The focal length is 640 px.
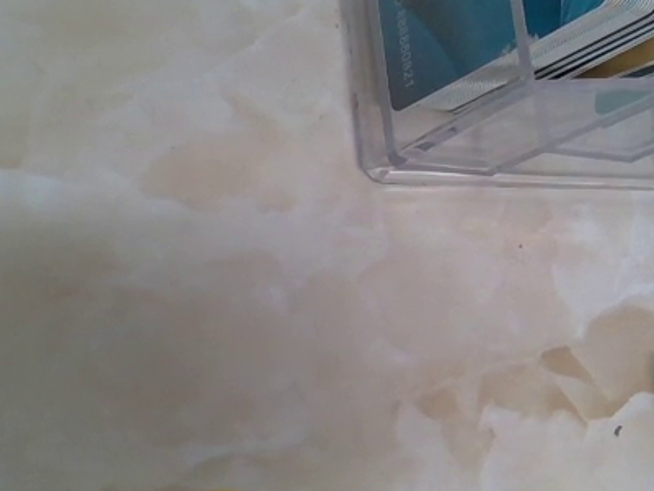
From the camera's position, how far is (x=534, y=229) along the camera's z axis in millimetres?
169

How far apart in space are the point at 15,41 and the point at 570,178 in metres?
0.141

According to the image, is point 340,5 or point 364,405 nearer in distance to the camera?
point 364,405

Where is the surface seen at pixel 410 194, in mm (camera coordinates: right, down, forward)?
(21, -12, 162)

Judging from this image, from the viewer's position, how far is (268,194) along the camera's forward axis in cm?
15.2

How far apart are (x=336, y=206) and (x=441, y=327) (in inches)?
1.52

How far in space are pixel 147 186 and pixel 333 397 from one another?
6.2 centimetres

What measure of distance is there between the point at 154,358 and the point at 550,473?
0.098 m

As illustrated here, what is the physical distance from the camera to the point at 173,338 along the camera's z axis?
13.7 cm

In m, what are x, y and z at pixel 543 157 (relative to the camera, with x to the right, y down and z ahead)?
(0.060, -0.024, 0.176)

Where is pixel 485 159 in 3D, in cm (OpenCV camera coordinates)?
(4.1, -2.2, 16.8)

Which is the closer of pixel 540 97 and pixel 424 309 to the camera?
pixel 540 97

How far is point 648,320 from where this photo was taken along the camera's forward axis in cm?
17.1

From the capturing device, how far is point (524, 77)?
0.128m

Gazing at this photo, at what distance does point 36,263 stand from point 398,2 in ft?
0.339

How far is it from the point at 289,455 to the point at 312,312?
3.2 centimetres

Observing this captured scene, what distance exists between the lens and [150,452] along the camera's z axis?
0.129m

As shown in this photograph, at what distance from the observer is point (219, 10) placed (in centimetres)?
16.1

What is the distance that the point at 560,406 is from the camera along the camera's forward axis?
0.515 ft

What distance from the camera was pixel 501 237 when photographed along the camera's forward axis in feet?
0.543
